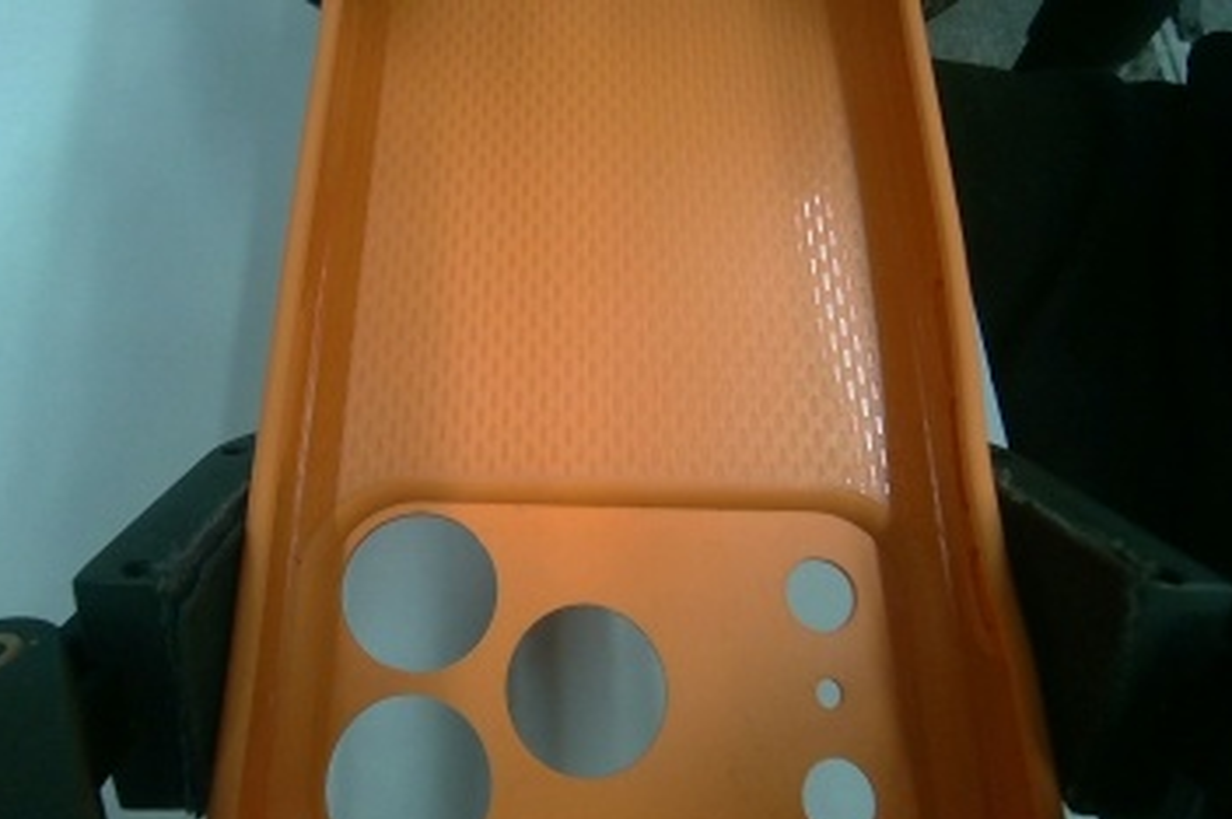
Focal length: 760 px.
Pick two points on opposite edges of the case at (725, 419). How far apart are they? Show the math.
Actual size ≈ 7.3 cm
Endpoints: (264, 419), (981, 419)
Size in the image = 981 − 264 = 717 px
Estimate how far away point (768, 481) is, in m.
0.084
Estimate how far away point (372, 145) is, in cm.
9.7
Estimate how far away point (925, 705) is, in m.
0.074
